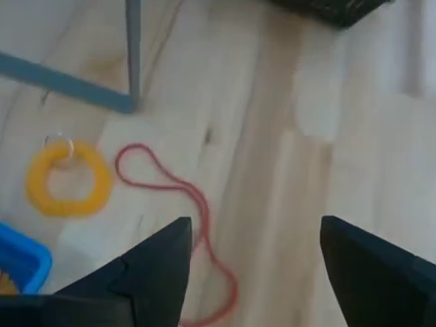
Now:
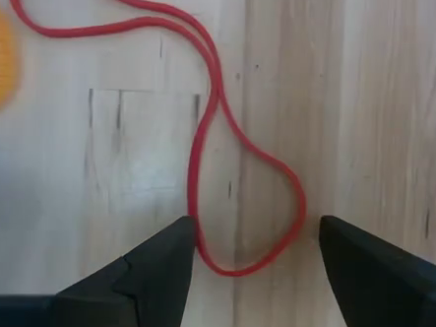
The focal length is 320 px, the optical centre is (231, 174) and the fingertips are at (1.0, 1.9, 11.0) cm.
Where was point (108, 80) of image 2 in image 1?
[152, 212]
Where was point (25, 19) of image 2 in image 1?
[118, 173]
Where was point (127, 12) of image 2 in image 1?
[168, 180]
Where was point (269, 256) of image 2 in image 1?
[215, 320]
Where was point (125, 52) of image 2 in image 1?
[164, 200]
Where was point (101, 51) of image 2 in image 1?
[153, 198]
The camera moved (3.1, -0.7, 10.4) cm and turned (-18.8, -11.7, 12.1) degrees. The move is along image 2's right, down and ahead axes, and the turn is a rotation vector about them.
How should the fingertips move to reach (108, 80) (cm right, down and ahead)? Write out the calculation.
Same point in image 1: (152, 212)
Lens distortion: small
With the camera's turn undone = (152, 212) rotated by (18.8, 11.7, -12.1) degrees = (217, 115)
Shift in x = 217 - 108 = 109 px
Pixels from centre = 217 - 231 = -14 px
Depth = (focal length * move right - pixels from centre * move ahead) / shift = (320 * 3.1 - (-14) * 10.4) / 109 = (992 - (-145.6)) / 109 = 1137.6 / 109 = 10.4 cm
Right of the camera = (x - centre x) * depth / focal length = (108 - 231) * 10.4 / 320 = -4.0 cm
Down from the camera = (y - centre y) * depth / focal length = (80 - 174) * 10.4 / 320 = -3.1 cm
Offset = (right, down, depth) - fingertips = (-4.0, -3.1, 10.4) - (1.0, 1.9, 11.0) = (-5.0, -5.0, -0.6) cm
Between the fingers? no
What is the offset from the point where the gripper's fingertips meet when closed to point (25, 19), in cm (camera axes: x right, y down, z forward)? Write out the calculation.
Same point in image 1: (118, 173)
Lens distortion: small
With the camera's turn undone = (118, 173) rotated by (18.8, 11.7, -12.1) degrees = (175, 85)
Shift in x = 175 - 25 = 150 px
Pixels from centre = 175 - 231 = -56 px
Depth = (focal length * move right - pixels from centre * move ahead) / shift = (320 * 3.1 - (-56) * 10.4) / 150 = (992 - (-582.4)) / 150 = 1574.4 / 150 = 10.5 cm
Right of the camera: about -6.9 cm
Down from the camera: about -5.2 cm
Offset = (right, down, depth) - fingertips = (-6.9, -5.2, 10.5) - (1.0, 1.9, 11.0) = (-7.9, -7.1, -0.5) cm
Between the fingers? no
